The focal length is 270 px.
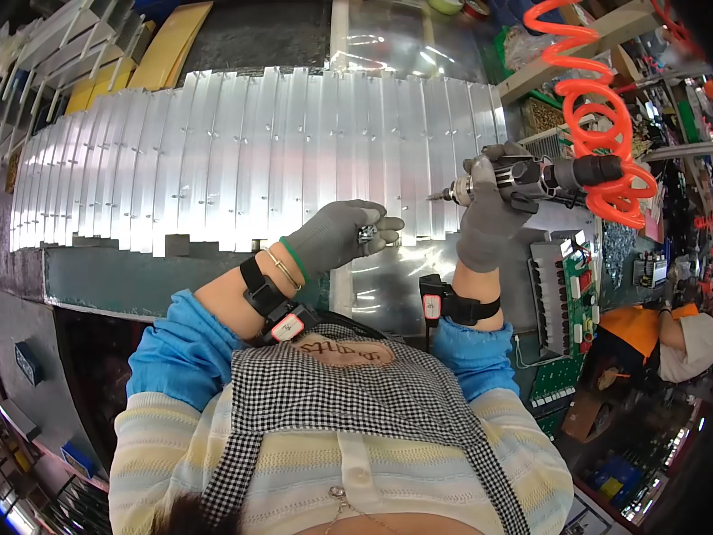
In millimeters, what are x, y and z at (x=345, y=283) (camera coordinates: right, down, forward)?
(-20, 29, 498)

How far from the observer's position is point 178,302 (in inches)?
9.83

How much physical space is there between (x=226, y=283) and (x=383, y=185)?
0.860 ft

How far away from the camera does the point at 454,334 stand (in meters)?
0.328

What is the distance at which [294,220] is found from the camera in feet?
1.256

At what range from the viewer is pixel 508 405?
23.9cm

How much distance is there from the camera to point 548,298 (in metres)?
0.538

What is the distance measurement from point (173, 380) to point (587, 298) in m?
0.776

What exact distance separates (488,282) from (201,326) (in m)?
0.321

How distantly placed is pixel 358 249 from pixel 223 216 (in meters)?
0.203

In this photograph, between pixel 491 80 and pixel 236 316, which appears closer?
pixel 236 316

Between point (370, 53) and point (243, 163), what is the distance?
1.314 ft

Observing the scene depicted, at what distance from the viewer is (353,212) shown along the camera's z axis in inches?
12.79

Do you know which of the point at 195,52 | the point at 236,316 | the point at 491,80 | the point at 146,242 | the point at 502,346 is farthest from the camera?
the point at 491,80

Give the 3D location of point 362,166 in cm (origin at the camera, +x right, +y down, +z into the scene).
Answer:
(1.1, -15.0, 39.2)

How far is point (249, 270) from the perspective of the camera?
11.36 inches

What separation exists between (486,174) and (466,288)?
139 mm

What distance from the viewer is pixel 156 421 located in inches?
5.92

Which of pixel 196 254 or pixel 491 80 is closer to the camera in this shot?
pixel 196 254

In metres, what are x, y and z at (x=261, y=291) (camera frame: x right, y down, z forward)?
(-0.102, 0.026, 0.284)

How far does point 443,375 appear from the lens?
26.3cm

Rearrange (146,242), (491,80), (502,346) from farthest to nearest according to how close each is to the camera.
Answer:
(491,80), (146,242), (502,346)

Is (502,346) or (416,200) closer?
(502,346)
